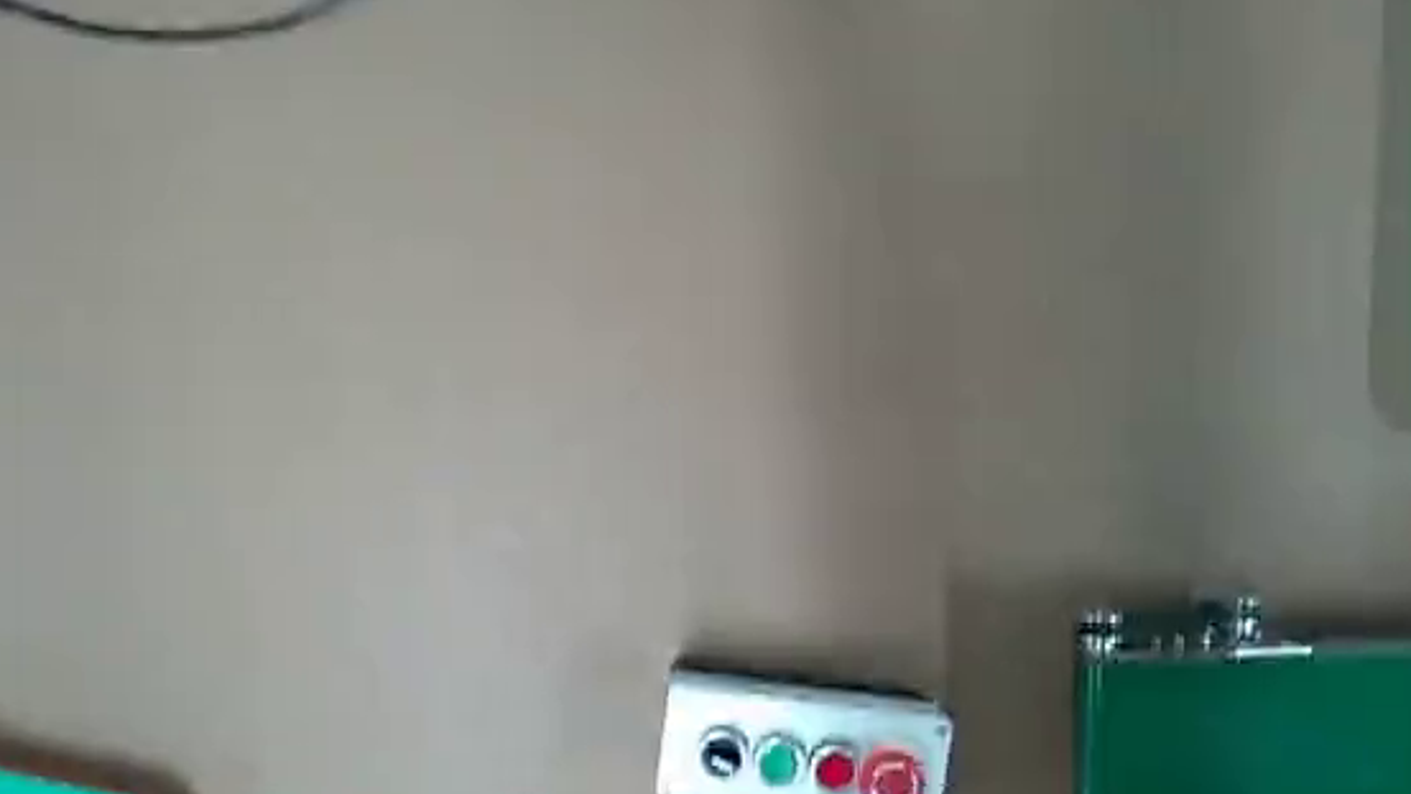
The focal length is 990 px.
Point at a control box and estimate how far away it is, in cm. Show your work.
Location: (779, 749)
Opposite edges: (664, 734), (945, 768)
Size in pixels = sqrt((945 - 664)^2 + (768 - 734)^2) = 283 px
Actual size: about 16.9 cm
Depth = focal length * actual size / size in pixels = 990 * 16.9 / 283 = 59.1 cm
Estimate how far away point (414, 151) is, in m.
0.626
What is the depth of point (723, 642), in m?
0.653
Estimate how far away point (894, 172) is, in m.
0.625
